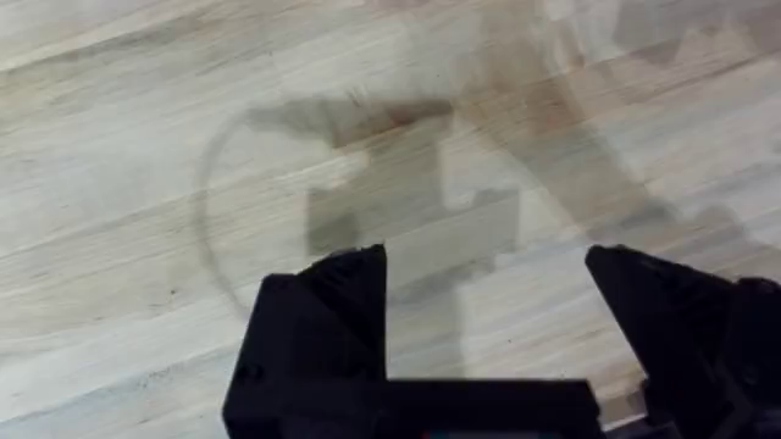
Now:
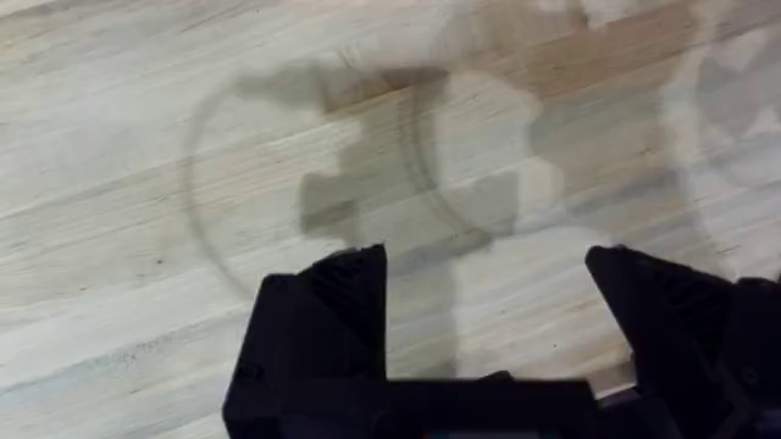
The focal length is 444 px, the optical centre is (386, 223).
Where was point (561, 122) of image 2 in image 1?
[562, 154]
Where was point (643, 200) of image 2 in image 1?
[645, 229]
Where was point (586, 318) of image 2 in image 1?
[596, 347]
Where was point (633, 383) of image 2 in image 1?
[643, 413]
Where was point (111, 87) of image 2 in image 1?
[132, 125]
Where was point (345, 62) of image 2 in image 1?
[353, 99]
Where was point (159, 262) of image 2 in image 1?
[172, 292]
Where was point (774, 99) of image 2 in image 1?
[770, 130]
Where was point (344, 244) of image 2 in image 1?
hidden
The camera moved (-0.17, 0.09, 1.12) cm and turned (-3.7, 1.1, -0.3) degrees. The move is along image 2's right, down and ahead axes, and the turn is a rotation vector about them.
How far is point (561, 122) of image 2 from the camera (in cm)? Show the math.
In image 1: (562, 154)
Lens distortion: small
Corrected for the turn = (562, 154) rotated by (3.7, -1.1, 0.3) degrees = (555, 126)
Shift in x = 555 - 561 = -6 px, too small to triangulate
Depth ~ 39.8 cm
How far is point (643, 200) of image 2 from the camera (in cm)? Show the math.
In image 1: (645, 229)
Lens distortion: small
Corrected for the turn = (645, 229) rotated by (3.7, -1.1, 0.3) degrees = (634, 202)
Shift in x = 634 - 643 = -9 px, too small to triangulate
Depth ~ 42.3 cm
